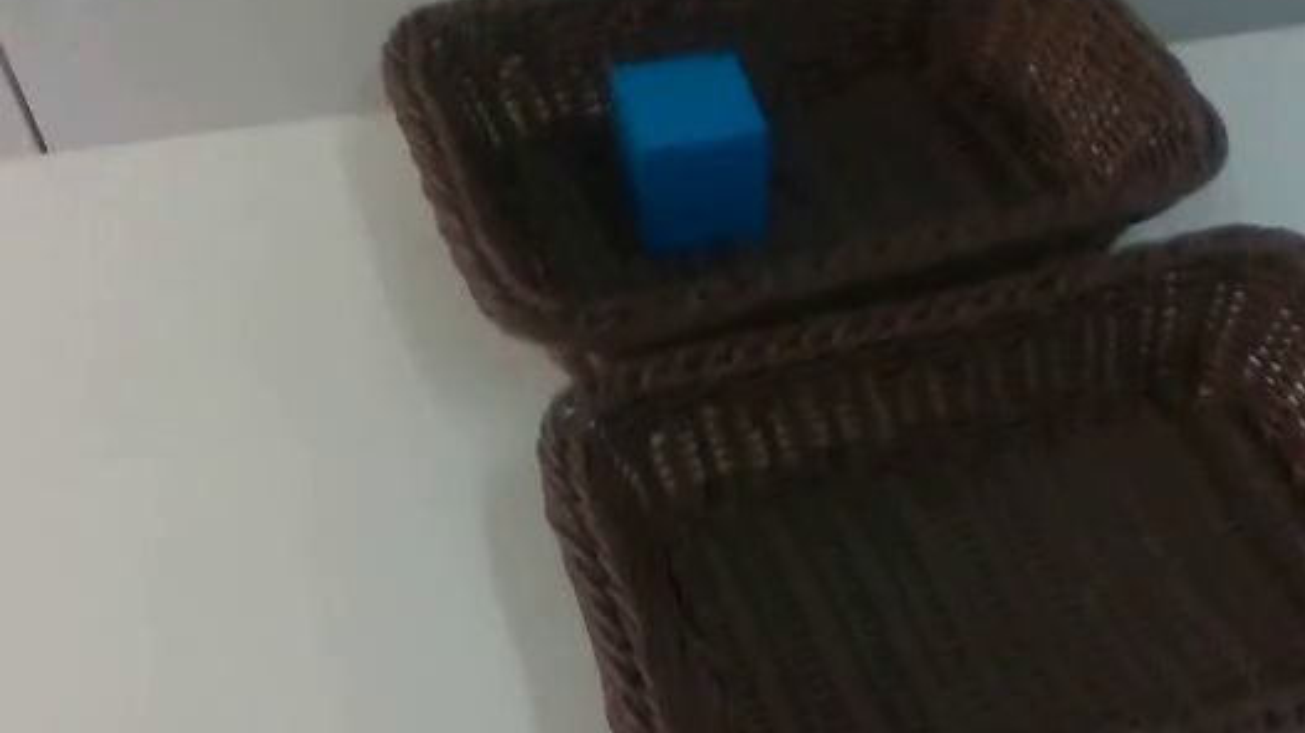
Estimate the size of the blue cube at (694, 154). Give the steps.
Physical size: about 7.0 cm
Opposite edges: (681, 59), (708, 245)
Size in the image = sqrt((708 - 681)^2 + (245 - 59)^2) = 188 px
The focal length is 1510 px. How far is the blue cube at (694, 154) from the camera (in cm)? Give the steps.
Depth = focal length * physical size / size in the image = 1510 * 7.0 / 188 = 56.2 cm
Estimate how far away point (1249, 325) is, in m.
0.558
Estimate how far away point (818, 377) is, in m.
0.520
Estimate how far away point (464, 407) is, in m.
0.572
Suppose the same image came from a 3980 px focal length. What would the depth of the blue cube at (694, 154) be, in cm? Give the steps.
Depth = focal length * physical size / size in the image = 3980 * 7.0 / 188 = 148.2 cm
